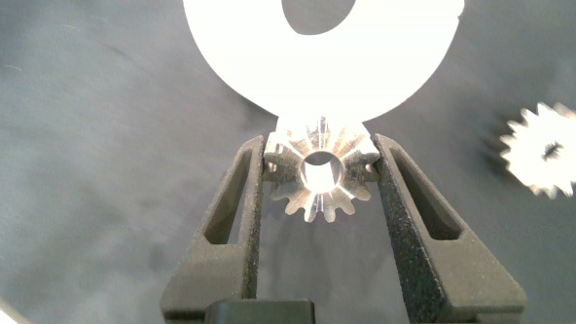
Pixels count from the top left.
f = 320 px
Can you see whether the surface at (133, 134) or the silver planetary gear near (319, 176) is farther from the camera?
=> The surface at (133, 134) is more distant.
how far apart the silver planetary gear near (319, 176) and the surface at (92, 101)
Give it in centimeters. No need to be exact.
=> They're about 16 centimeters apart.
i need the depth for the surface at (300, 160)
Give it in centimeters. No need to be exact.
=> The depth is 11 centimeters.
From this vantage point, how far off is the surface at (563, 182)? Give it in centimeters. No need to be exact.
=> It's 16 centimeters away.
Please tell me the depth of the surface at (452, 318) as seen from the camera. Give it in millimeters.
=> Depth: 62 millimeters.
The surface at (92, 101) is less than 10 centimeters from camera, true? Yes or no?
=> no
